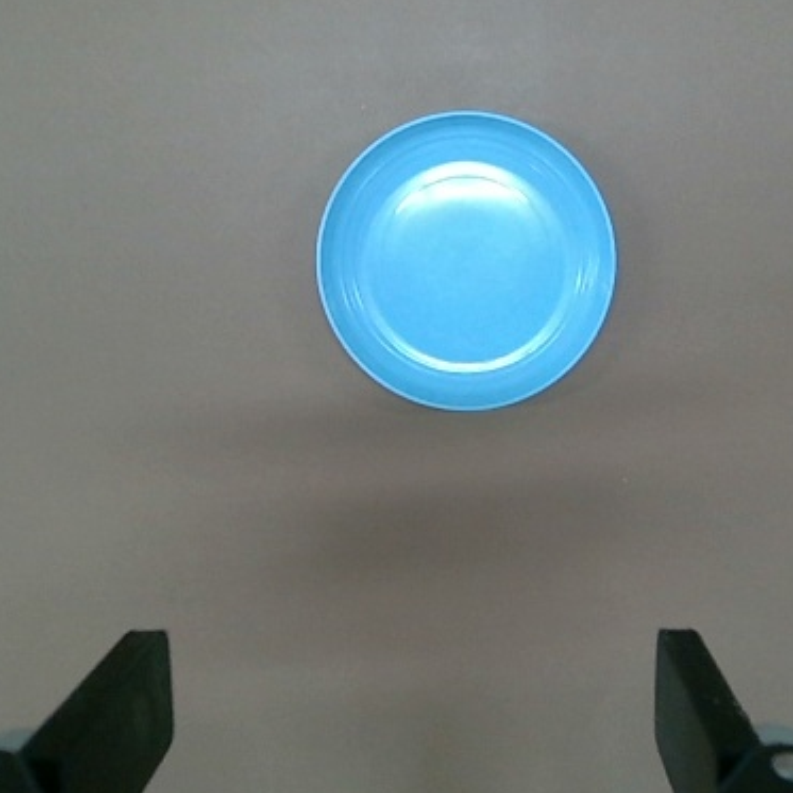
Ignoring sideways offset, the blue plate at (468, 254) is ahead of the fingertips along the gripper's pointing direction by 40.6 cm.
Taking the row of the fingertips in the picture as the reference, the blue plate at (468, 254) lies above it.
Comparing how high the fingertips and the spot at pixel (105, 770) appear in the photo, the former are higher.
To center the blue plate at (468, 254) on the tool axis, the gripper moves 1.0 cm right and 8.3 cm up.
